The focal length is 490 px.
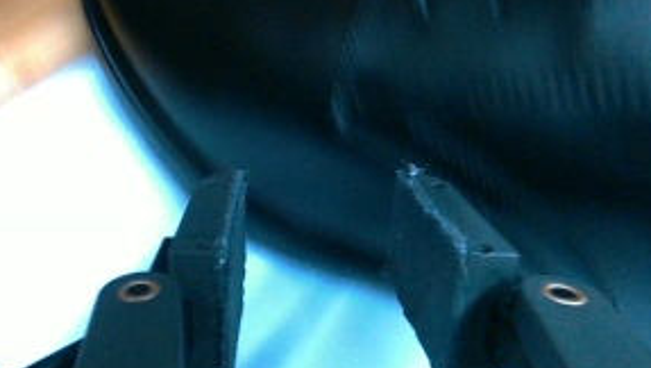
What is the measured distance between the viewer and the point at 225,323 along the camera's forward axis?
0.243 feet

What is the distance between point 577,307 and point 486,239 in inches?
0.60

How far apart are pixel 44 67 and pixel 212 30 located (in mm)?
68

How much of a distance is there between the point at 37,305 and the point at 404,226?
0.383 feet

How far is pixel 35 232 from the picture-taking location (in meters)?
0.153

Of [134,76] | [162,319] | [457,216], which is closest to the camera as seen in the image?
[162,319]

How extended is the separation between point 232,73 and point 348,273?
0.292ft

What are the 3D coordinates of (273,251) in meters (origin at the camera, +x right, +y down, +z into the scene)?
(-0.018, 0.023, 0.166)

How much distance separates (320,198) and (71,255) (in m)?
0.085

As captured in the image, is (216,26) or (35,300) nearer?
(35,300)

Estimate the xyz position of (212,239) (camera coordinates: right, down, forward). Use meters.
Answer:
(-0.017, 0.008, 0.074)

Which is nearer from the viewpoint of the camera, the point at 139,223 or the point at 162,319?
the point at 162,319

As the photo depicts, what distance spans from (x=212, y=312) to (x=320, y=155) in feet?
0.375

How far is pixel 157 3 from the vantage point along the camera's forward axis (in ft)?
0.660

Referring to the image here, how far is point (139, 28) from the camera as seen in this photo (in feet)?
0.637

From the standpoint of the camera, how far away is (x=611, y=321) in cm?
6.6

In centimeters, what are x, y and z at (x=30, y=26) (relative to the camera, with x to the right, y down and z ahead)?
(-12.3, -6.6, 19.2)

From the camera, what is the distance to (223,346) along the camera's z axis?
0.242 feet

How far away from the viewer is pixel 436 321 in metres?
0.084

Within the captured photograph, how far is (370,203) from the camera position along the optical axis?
0.573 ft

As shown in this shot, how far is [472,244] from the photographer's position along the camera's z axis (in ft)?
0.252

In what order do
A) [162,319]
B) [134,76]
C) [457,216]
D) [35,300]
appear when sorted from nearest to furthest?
1. [162,319]
2. [457,216]
3. [35,300]
4. [134,76]

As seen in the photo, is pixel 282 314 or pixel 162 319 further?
pixel 282 314
